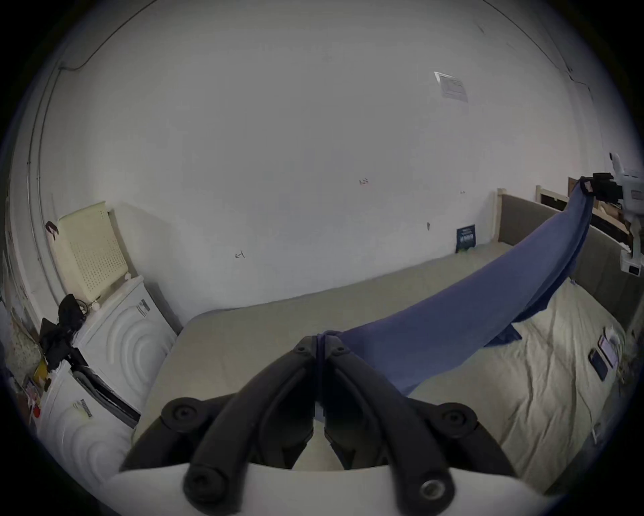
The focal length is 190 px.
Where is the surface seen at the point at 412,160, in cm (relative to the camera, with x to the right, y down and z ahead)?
(42.6, -46.6, 76.1)

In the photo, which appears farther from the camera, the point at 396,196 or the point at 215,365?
the point at 396,196

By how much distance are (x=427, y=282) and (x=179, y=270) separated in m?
1.274

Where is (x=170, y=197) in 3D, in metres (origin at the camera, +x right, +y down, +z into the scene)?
(-0.738, -0.297, 0.703)

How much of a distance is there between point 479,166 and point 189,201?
62.28 inches

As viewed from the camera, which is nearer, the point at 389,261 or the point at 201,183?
the point at 201,183

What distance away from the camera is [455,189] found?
83.7cm

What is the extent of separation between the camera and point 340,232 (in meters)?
0.871

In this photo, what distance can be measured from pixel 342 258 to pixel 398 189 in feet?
1.408

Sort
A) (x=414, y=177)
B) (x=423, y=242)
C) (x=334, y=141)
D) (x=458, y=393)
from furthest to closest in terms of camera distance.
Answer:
(x=423, y=242), (x=414, y=177), (x=334, y=141), (x=458, y=393)

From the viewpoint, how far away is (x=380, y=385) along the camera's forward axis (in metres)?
0.061

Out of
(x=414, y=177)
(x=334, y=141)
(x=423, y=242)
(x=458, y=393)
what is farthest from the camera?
(x=423, y=242)

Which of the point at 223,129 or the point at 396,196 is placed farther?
the point at 396,196

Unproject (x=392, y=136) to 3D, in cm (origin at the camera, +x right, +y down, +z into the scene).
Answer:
(31.9, -55.1, 71.0)

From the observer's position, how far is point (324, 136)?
2.268 feet

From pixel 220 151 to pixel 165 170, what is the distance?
320 millimetres

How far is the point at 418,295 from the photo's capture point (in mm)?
722

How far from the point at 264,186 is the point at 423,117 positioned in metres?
0.830

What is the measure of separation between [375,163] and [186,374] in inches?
46.79

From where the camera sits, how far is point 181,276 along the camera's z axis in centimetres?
87.3

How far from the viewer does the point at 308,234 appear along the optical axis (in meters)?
0.859

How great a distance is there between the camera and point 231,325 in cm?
80.2

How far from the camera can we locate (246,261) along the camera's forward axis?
0.880 meters
